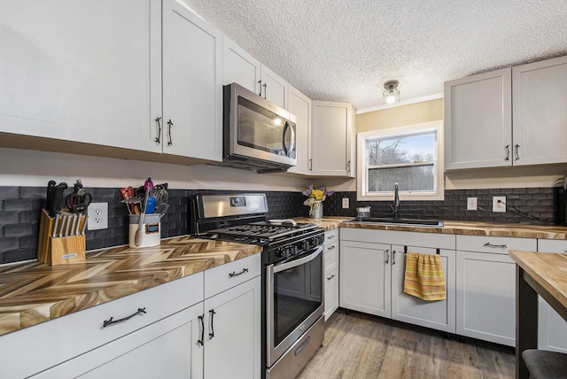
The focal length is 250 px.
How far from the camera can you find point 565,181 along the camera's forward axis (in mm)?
1948

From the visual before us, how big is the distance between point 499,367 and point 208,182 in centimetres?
241

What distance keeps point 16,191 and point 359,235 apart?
2273 millimetres

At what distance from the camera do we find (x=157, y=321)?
2.86ft

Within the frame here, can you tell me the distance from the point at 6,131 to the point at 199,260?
75cm

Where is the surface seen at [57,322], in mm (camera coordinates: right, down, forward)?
(-582, 343, 640)

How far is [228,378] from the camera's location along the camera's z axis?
1148 mm

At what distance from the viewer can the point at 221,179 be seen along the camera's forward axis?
1960mm

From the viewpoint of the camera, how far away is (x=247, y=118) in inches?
64.2

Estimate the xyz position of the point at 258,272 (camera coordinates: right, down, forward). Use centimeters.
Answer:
(-14, 45, 134)

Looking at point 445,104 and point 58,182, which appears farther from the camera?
point 445,104

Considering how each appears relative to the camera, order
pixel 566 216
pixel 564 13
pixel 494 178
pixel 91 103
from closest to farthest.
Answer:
pixel 91 103 < pixel 564 13 < pixel 566 216 < pixel 494 178

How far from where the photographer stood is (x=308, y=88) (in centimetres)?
254

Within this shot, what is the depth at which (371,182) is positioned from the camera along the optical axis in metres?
3.03

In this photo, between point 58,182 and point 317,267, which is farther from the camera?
point 317,267

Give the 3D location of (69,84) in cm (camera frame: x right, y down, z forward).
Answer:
(-79, -39, 92)

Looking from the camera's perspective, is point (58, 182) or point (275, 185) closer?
point (58, 182)

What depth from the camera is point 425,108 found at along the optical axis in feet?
8.82

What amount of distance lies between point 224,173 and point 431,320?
6.80ft

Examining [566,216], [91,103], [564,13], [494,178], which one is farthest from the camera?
[494,178]

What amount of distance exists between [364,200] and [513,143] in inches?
55.1

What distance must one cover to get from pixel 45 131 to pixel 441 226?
2544 millimetres

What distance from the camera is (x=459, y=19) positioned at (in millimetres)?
1554
